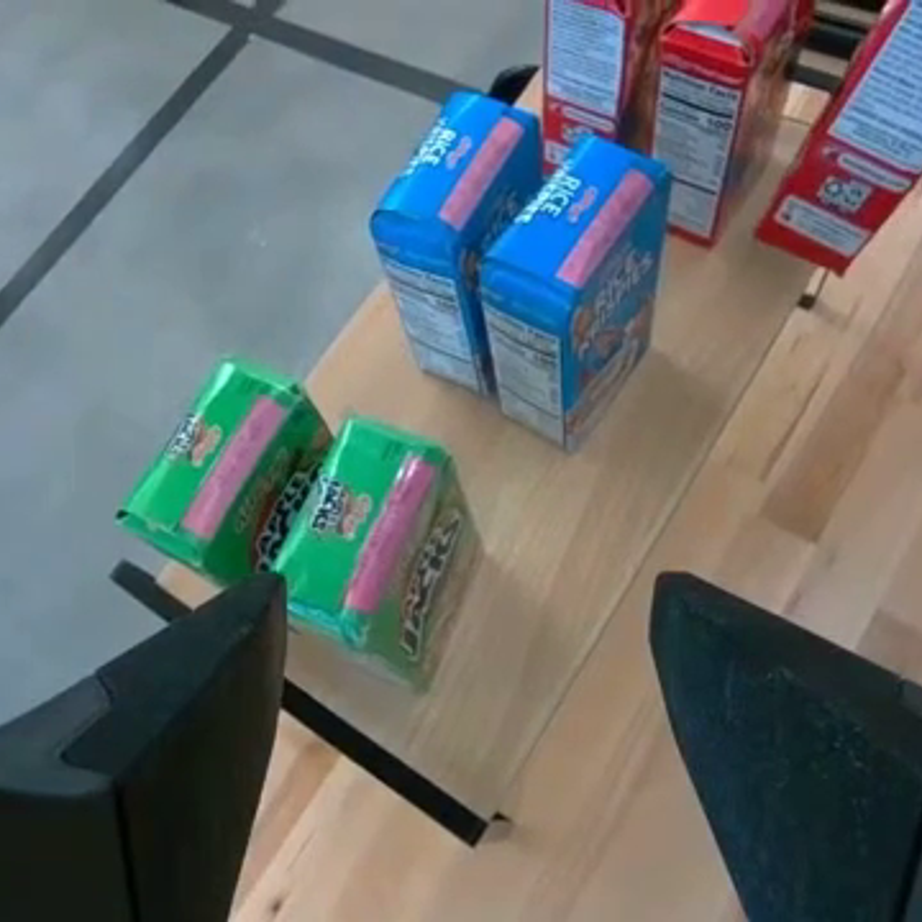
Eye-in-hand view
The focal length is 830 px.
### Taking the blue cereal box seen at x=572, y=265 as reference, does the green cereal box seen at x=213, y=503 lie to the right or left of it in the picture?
Left.

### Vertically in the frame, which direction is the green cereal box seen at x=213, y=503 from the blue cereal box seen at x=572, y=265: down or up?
Down.

